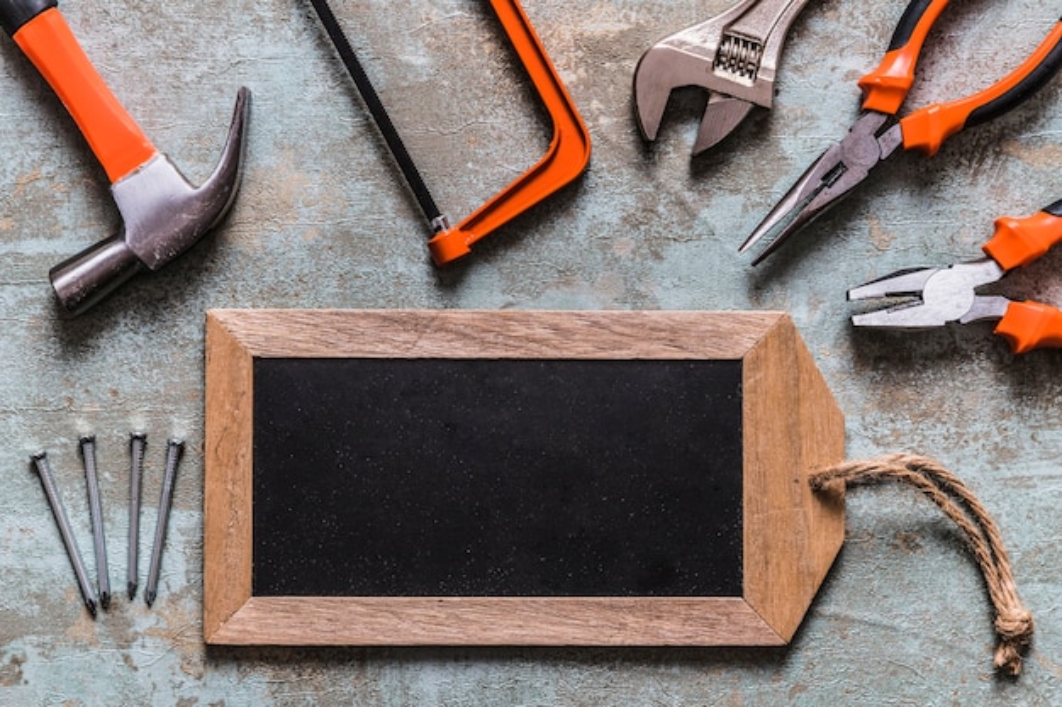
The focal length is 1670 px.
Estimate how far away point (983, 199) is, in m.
0.70
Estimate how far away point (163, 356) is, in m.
0.70
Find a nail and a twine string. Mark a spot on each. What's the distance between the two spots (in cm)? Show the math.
Nail: pixel (95, 516), depth: about 69.4 cm
Twine string: pixel (971, 528), depth: about 69.4 cm
Gap across the image: about 36.3 cm
Depth gap = 69.4 - 69.4 = 0.0 cm
Distance = sqrt(gap across the image^2 + depth gap^2) = sqrt(36.3^2 + 0.0^2) = 36.3 cm
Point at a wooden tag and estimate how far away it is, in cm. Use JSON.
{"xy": [514, 478], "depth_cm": 69.2}
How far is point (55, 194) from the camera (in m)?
0.70
